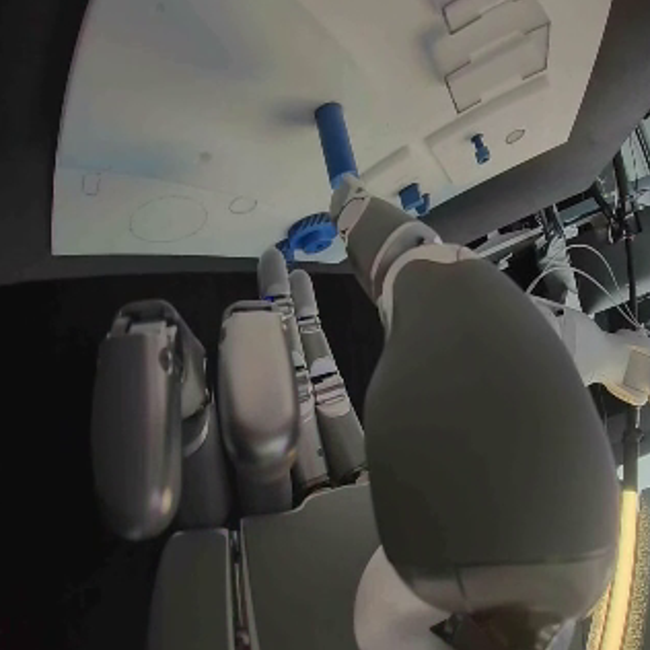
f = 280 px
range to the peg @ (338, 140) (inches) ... 5
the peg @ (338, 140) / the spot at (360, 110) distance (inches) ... 2
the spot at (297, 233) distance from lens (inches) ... 11
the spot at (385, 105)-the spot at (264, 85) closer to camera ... spot at (264, 85)
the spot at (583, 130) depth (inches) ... 9
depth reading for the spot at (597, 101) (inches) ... 6
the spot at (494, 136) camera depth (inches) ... 8
